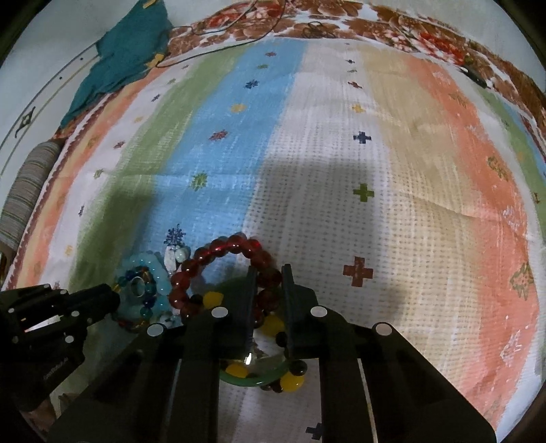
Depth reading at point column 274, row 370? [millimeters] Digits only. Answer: 99
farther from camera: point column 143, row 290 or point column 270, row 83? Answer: point column 270, row 83
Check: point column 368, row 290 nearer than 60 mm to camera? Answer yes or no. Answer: no
